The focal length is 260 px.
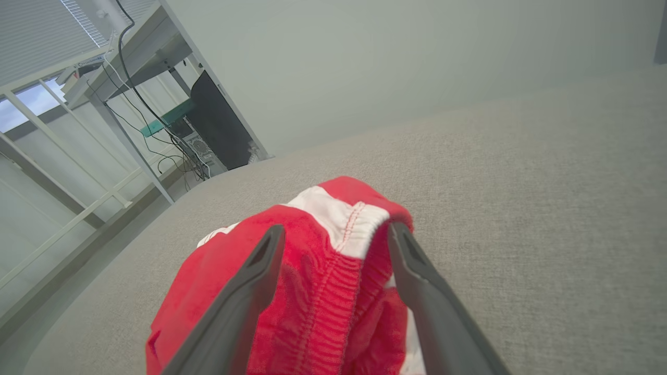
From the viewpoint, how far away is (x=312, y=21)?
0.569m

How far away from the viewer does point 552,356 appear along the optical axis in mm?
103

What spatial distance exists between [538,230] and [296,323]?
0.471ft

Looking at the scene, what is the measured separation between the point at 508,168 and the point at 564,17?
435 mm

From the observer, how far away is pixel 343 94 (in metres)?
0.660

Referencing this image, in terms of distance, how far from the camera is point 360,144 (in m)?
0.346

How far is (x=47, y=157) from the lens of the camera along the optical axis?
1464 mm

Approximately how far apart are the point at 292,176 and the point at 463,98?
43.9cm

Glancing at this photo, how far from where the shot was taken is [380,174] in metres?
0.258

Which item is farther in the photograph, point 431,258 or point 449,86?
point 449,86

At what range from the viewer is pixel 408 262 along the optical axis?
0.082m

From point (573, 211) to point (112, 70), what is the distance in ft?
4.122

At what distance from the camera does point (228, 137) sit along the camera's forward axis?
133.0 centimetres

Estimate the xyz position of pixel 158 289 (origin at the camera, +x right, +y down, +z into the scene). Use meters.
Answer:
(-0.192, 0.114, 0.281)

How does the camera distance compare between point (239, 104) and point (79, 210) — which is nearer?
point (239, 104)

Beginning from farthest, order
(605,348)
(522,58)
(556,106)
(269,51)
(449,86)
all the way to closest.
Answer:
(269,51), (449,86), (522,58), (556,106), (605,348)

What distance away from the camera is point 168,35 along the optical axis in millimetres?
755

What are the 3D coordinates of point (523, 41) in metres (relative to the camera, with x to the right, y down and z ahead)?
(0.350, -0.265, 0.459)

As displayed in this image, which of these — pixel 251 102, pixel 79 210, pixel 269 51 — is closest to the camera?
pixel 269 51

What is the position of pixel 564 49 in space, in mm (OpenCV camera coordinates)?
(415, -245, 444)

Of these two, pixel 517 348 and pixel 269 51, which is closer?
pixel 517 348

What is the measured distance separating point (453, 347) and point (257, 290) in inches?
2.11

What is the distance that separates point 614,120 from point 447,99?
418 millimetres
